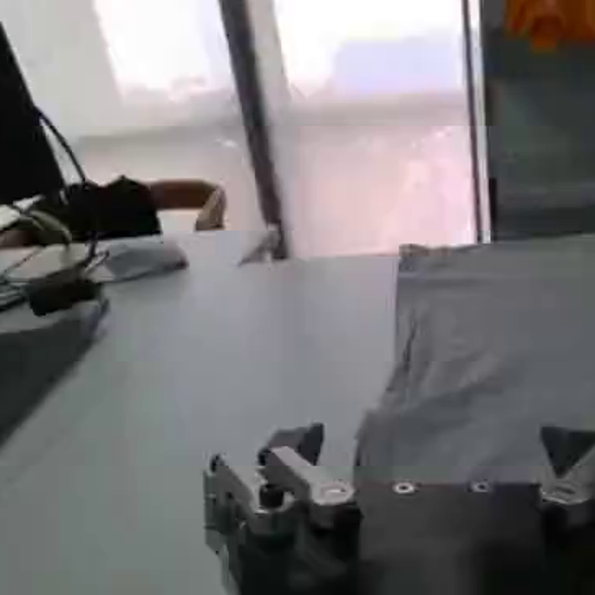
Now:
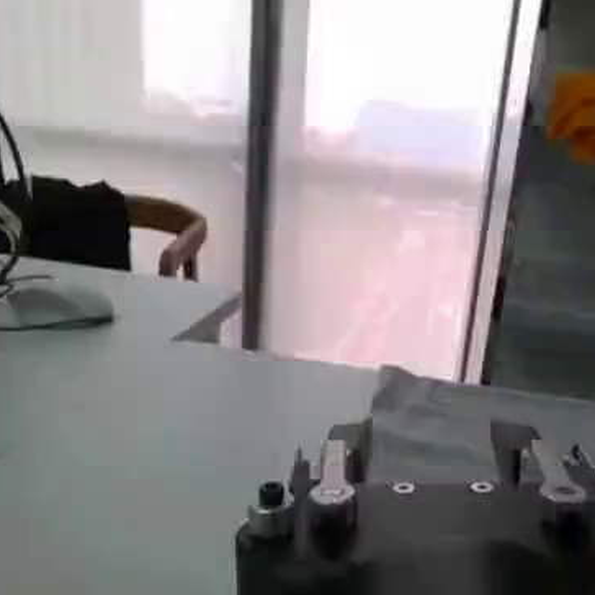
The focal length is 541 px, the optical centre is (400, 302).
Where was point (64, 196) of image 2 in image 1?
[93, 196]
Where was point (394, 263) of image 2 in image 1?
[399, 190]
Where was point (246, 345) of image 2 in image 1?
hidden
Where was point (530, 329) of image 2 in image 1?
[530, 212]
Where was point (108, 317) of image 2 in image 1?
[182, 261]
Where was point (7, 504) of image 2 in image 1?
[176, 361]
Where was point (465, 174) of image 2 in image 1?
[445, 94]
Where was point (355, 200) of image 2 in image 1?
[350, 139]
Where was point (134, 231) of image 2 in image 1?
[160, 214]
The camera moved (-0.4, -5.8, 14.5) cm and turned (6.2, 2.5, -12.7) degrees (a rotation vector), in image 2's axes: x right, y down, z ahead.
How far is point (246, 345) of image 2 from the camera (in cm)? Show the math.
In image 1: hidden, so can't triangulate
Depth: about 177.5 cm
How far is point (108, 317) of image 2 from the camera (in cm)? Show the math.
In image 1: (182, 261)
Lens distortion: small
Without the rotation = (182, 261) rotated by (-6.2, -2.5, 12.7) degrees = (164, 269)
Shift in x = 164 - 108 = 56 px
Pixels from centre = 164 - 400 = -236 px
Depth = (focal length * move right - pixels from centre * move ahead) / shift = (541 * (-0.4) - (-236) * 14.5) / 56 = (-216.4 - (-3422)) / 56 = 3205.6 / 56 = 57.2 cm
